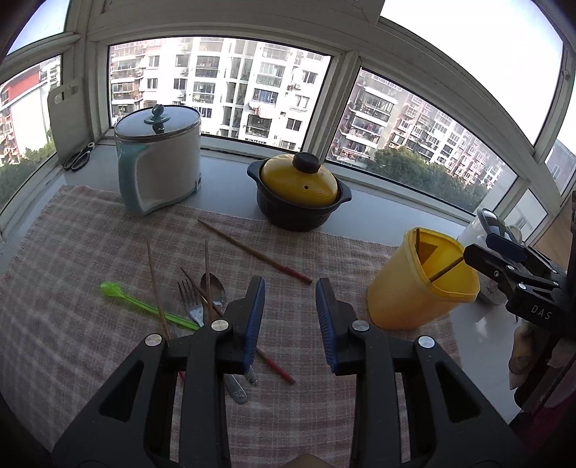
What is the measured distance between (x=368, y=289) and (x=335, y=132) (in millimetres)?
399

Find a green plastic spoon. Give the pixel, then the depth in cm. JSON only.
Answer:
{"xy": [144, 304], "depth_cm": 23.6}

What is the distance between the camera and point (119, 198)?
0.351m

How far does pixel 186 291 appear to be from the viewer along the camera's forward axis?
0.272 m

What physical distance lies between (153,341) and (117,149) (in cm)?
36.4

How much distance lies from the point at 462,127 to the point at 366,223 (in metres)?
0.455

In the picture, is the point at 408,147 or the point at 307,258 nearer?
the point at 307,258

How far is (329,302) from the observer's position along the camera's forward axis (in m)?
0.091

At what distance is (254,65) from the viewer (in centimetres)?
41.6

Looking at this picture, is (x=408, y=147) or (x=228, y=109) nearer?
(x=228, y=109)

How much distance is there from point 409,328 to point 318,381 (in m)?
0.184

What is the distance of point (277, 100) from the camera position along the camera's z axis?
1.589 feet

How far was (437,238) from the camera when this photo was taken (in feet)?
0.964

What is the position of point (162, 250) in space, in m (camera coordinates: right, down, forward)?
(-0.201, 0.036, 0.311)

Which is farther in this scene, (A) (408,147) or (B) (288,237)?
(A) (408,147)

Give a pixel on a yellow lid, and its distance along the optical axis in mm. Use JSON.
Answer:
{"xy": [298, 192], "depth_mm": 356}

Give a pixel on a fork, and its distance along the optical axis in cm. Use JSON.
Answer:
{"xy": [189, 297], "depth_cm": 27.2}

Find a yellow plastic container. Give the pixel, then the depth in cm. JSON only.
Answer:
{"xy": [414, 287], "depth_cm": 23.1}

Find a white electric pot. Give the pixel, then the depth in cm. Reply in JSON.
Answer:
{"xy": [158, 173], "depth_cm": 31.0}

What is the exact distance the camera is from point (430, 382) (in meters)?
0.044

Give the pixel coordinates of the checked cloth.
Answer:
[71,252]

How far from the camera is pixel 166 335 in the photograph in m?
0.227

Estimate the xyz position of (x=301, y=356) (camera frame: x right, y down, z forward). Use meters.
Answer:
(0.016, 0.171, 0.257)
